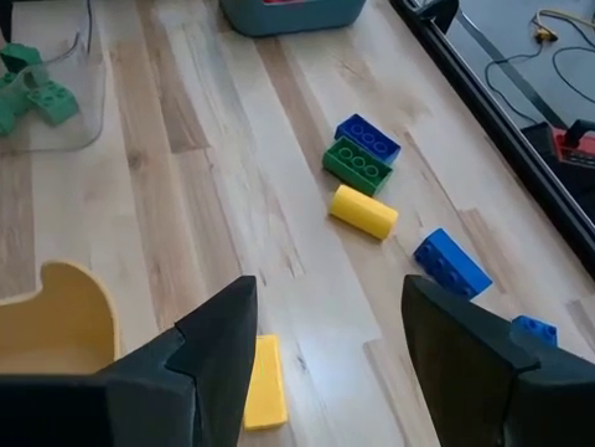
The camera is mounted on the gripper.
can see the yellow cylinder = Y.
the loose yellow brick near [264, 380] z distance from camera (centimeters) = 27.9
